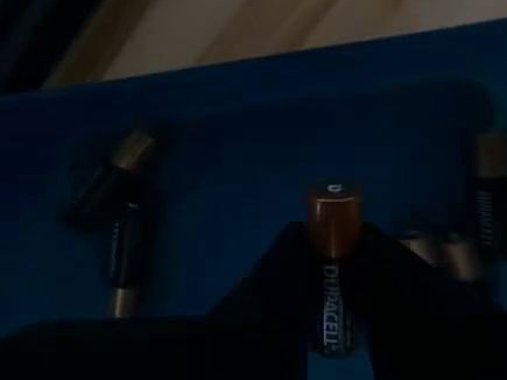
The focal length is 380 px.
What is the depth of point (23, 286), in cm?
15.9
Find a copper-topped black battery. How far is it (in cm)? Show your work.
Location: (100, 195)
Endpoints: (96, 169), (127, 193)
Size in pixels = sqrt((127 - 96)**2 + (193 - 169)**2) = 39 px
True size ~ 1.5 cm
Depth = focal length * true size / size in pixels = 380 * 1.5 / 39 = 14.6 cm
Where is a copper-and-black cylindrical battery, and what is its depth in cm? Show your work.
Location: (333, 224)
Endpoints: (333, 182), (333, 357)
Size in pixels = 357 - 182 = 175 px
True size ~ 4.2 cm
Depth = focal length * true size / size in pixels = 380 * 4.2 / 175 = 9.1 cm
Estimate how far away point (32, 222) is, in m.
0.154
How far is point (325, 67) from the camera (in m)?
0.137
